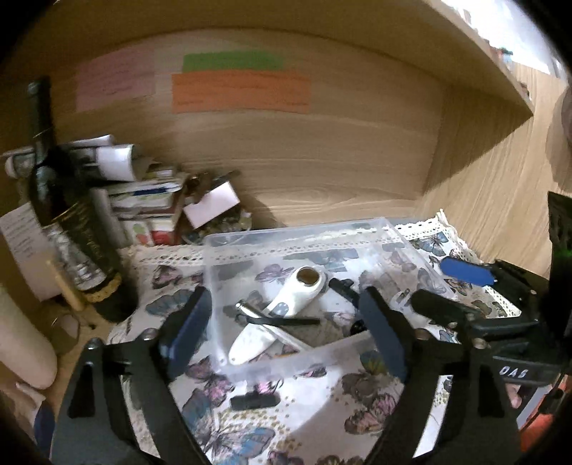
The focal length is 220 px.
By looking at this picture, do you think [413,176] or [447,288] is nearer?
[447,288]

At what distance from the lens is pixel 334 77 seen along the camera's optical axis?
0.276 meters

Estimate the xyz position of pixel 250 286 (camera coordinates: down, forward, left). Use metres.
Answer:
(0.073, 0.282, 0.047)

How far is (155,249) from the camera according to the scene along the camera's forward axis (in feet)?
0.804

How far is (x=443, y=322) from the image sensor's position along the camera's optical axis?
0.106 metres

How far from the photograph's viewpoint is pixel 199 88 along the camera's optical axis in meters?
0.245

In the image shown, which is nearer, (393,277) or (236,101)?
(236,101)

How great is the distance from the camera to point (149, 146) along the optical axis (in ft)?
0.887

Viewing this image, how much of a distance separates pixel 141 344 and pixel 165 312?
185 millimetres

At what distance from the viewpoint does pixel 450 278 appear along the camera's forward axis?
0.313m

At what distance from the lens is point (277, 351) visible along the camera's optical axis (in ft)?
0.692

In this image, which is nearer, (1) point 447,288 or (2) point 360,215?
(1) point 447,288

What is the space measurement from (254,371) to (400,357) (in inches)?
4.87

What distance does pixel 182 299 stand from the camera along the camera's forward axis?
24.0cm

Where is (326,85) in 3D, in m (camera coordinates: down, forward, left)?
(-0.225, 0.283, -0.062)

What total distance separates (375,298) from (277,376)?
0.136 m

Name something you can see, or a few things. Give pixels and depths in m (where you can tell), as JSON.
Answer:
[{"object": "dark wine bottle", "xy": [68, 222]}, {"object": "butterfly-print cloth", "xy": [322, 411], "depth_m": 0.157}, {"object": "round brown inset", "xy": [308, 276], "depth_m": 0.255}, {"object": "metal rod", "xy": [248, 311], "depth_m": 0.214}, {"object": "clear plastic box", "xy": [218, 283]}]

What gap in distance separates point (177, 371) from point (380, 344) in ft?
0.288
